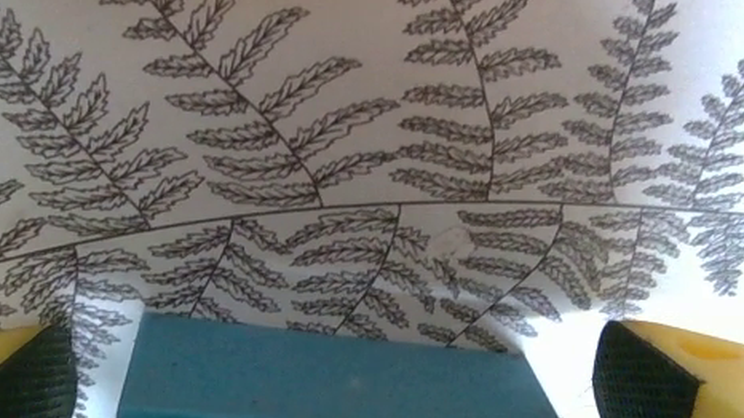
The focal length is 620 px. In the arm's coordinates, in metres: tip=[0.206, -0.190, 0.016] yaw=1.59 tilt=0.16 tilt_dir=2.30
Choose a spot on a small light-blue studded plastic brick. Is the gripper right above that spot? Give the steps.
Small light-blue studded plastic brick: pixel (340, 412)
Where the gripper would land: (333, 352)
Offset right in the image ≈ 0.000 m
Offset up in the image ≈ -0.004 m
Image right, in the arm's axes = (cos(yaw), sin(yaw)) = (cos(1.59), sin(1.59)) = (-0.019, 1.000)
Image up, in the arm's axes = (-sin(yaw), cos(yaw)) = (-1.000, -0.019)
Move = offset right × image right + offset up × image up = 0.000 × (-0.019, 1.000) + (-0.004) × (-1.000, -0.019) = (0.004, 0.000) m
Target = tip + move = (0.206, -0.190) + (0.004, 0.000) = (0.210, -0.190) m
Distance to move = √(0.004² + 0.000²) = 0.004 m
Lined up (within 0.02 m)? 0.004 < 0.02, so yes
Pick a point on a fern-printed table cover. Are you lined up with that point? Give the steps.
Fern-printed table cover: pixel (316, 139)
Where the gripper would land: (333, 352)
Offset right in the image ≈ -0.001 m
Offset up in the image ≈ 0.033 m
Image right, in the arm's axes = (cos(yaw), sin(yaw)) = (cos(1.59), sin(1.59)) = (-0.019, 1.000)
Image up, in the arm's axes = (-sin(yaw), cos(yaw)) = (-1.000, -0.019)
Move = offset right × image right + offset up × image up = -0.001 × (-0.019, 1.000) + 0.033 × (-1.000, -0.019) = (-0.033, -0.002) m
Target = tip + move = (0.206, -0.190) + (-0.033, -0.002) = (0.173, -0.192) m
Distance to move = √((-0.033)² + (-0.002)²) = 0.033 m
Lined up (within 0.02 m)? 0.033 ≥ 0.02, so no
